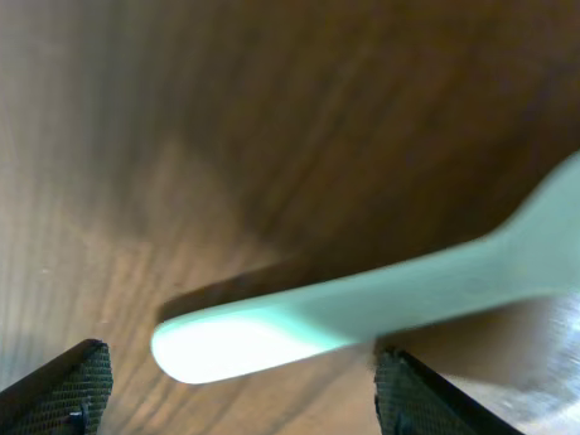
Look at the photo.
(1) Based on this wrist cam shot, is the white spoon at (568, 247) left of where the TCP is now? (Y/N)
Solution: N
